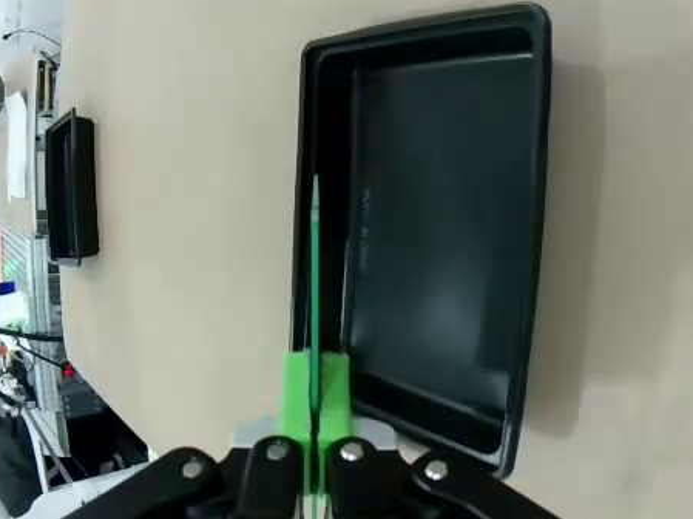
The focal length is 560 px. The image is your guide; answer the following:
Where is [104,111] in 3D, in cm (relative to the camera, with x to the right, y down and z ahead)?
(-27.6, -16.8, 57.2)

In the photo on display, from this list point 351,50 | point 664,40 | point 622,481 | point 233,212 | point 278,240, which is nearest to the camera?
point 664,40

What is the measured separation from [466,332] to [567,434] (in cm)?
6.8

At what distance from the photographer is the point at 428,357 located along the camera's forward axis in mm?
273

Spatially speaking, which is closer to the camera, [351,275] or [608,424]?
[608,424]

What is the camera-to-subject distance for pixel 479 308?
9.81 inches

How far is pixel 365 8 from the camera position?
28.2 centimetres

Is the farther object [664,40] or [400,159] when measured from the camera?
[400,159]

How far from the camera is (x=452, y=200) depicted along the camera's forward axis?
0.256 meters

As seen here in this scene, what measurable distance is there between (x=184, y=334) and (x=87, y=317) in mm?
294

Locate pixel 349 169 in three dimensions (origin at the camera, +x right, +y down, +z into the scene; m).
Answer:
(0.002, -0.049, 0.296)

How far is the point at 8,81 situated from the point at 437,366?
6.437ft

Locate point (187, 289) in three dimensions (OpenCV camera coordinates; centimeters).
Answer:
(-13.4, 2.6, 45.2)

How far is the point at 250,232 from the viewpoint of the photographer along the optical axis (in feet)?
1.233

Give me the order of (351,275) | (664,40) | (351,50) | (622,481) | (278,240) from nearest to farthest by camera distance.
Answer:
(664,40), (622,481), (351,50), (351,275), (278,240)

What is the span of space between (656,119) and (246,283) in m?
0.286

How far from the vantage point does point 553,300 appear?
222 millimetres

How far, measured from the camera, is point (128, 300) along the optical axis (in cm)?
55.3

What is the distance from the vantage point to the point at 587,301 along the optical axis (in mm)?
211

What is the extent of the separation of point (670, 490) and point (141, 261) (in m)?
0.483

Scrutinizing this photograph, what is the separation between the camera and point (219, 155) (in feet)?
1.305

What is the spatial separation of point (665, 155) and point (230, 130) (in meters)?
0.293
